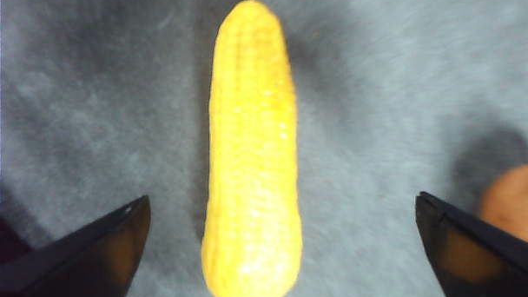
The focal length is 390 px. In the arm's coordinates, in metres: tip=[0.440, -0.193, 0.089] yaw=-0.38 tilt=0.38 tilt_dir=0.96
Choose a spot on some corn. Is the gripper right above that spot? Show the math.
Corn: at (252, 157)
Where the gripper would land: (276, 190)
Gap right in the image ≈ -0.010 m
Gap up in the image ≈ 0.014 m
Image right, in the arm's axes = (cos(yaw), sin(yaw)) = (cos(-0.38), sin(-0.38)) = (0.929, -0.371)
Image up, in the arm's axes = (-sin(yaw), cos(yaw)) = (0.371, 0.929)
Move = gap right × image right + gap up × image up = -0.010 × (0.929, -0.371) + 0.014 × (0.371, 0.929) = (-0.004, 0.017) m
Target = tip + move = (0.440, -0.193) + (-0.004, 0.017) = (0.436, -0.176) m
Length of the move = √((-0.004)² + 0.017²) = 0.017 m
Lined up (within 0.02 m)? 0.017 < 0.02, so yes
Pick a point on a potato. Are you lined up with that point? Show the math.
Potato: at (524, 200)
Where the gripper would land: (276, 190)
Gap right in the image ≈ 0.113 m
Gap up in the image ≈ -0.006 m
Image right, in the arm's axes = (cos(yaw), sin(yaw)) = (cos(-0.38), sin(-0.38)) = (0.929, -0.371)
Image up, in the arm's axes = (-sin(yaw), cos(yaw)) = (0.371, 0.929)
Move = gap right × image right + gap up × image up = 0.113 × (0.929, -0.371) + (-0.006) × (0.371, 0.929) = (0.103, -0.047) m
Target = tip + move = (0.440, -0.193) + (0.103, -0.047) = (0.543, -0.240) m
Length of the move = √(0.103² + (-0.047)²) = 0.113 m
Lined up (within 0.02 m)? 0.113 ≥ 0.02, so no
